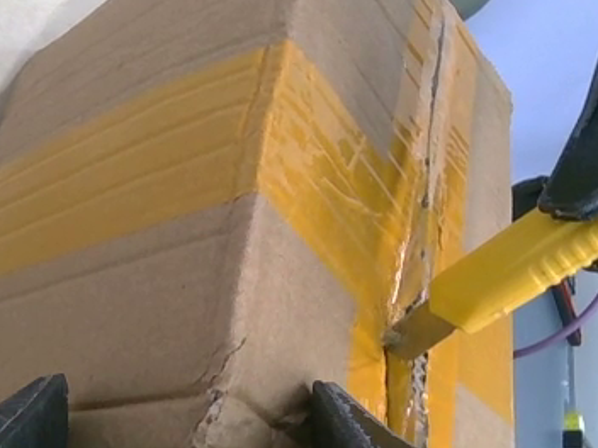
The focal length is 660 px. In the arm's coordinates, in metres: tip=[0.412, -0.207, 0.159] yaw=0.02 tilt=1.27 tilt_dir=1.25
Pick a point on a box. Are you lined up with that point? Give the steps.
Box: pixel (238, 167)
Spot straight below the gripper: (185, 392)
Offset right in the picture ≈ -0.002 m
Offset up in the picture ≈ 0.048 m
Picture right, in the arm's axes = (cos(yaw), sin(yaw)) = (cos(0.02), sin(0.02)) = (1.000, 0.020)
Picture up, in the arm's axes = (-sin(yaw), cos(yaw)) = (-0.020, 1.000)
Move = offset right × picture right + offset up × picture up = -0.002 × (1.000, 0.020) + 0.048 × (-0.020, 1.000) = (-0.003, 0.048) m
New position = tip + move = (0.412, -0.207) + (-0.003, 0.048) = (0.409, -0.159) m
Length of the move = √((-0.003)² + 0.048²) = 0.048 m
Lined up (within 0.02 m)? 0.048 ≥ 0.02, so no
